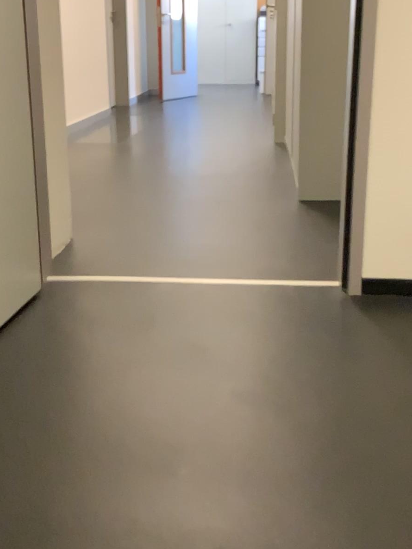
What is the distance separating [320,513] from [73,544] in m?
0.38

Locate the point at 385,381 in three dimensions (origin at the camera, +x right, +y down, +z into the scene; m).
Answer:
(0.39, 0.23, 1.62)

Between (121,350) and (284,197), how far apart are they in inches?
72.3

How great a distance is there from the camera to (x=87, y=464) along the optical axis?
1.31m

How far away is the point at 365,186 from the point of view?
2.07 meters

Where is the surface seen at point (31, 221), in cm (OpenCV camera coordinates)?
(-50, -15, 214)

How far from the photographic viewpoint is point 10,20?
190 cm

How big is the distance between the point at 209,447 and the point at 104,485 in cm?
21

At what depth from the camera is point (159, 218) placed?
3.08 meters

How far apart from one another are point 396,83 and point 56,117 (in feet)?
3.73

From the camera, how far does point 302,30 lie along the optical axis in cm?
330

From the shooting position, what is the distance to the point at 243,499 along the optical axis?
47.9 inches

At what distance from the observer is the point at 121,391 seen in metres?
1.58

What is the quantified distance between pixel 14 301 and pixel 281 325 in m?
0.71

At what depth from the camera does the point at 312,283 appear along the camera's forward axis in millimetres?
2240

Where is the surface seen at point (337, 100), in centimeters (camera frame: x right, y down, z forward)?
(59, -78, 328)

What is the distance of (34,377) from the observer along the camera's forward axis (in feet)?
5.39
